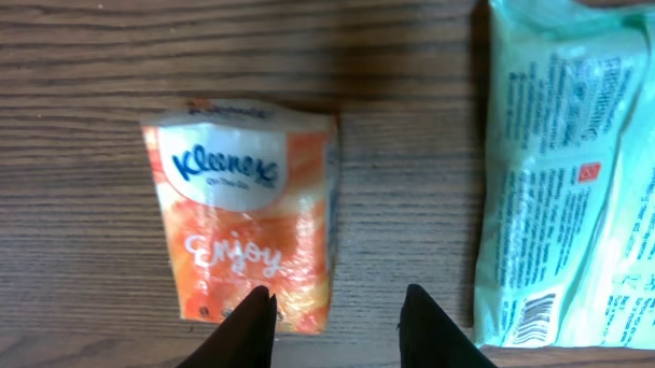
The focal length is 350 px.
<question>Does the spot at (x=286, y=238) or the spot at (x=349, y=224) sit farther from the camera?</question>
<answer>The spot at (x=349, y=224).</answer>
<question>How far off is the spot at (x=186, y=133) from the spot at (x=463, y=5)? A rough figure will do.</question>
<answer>9 cm.</answer>
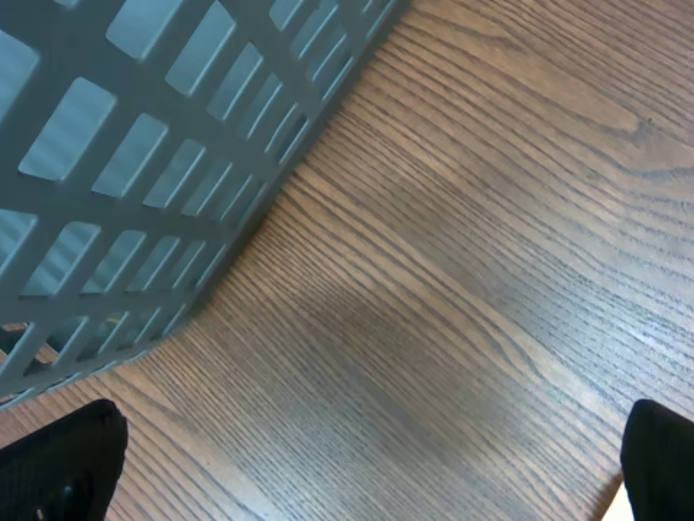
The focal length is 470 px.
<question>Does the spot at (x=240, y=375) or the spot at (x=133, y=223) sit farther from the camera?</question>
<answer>The spot at (x=240, y=375).</answer>
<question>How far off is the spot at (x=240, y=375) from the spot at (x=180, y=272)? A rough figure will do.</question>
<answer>8 cm.</answer>
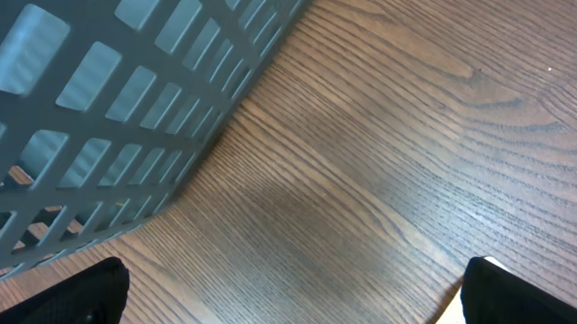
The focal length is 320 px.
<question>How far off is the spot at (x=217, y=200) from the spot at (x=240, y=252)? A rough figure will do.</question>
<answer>5 cm.</answer>
